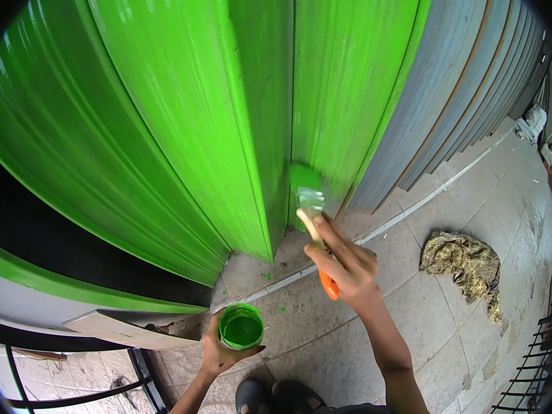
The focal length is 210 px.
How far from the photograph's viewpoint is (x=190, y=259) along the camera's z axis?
342mm

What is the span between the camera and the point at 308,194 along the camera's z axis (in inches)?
11.50

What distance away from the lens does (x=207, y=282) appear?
444mm

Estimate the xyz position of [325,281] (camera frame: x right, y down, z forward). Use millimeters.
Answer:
(55, 82, 222)

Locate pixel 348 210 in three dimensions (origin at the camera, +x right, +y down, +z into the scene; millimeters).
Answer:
(216, 9, 606)

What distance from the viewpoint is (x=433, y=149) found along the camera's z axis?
0.421 metres

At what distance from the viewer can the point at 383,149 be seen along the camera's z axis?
361 mm

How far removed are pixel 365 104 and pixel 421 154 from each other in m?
0.384

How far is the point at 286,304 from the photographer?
525 mm

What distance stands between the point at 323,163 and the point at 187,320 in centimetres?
53.4

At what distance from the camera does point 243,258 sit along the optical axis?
0.552 meters

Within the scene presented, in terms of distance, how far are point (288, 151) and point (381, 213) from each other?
445mm

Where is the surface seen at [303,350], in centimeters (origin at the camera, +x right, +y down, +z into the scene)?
(7.2, 37.5, 46.2)

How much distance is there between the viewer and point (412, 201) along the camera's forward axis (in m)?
0.618

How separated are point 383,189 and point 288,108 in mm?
360

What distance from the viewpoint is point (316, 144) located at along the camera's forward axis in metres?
0.279
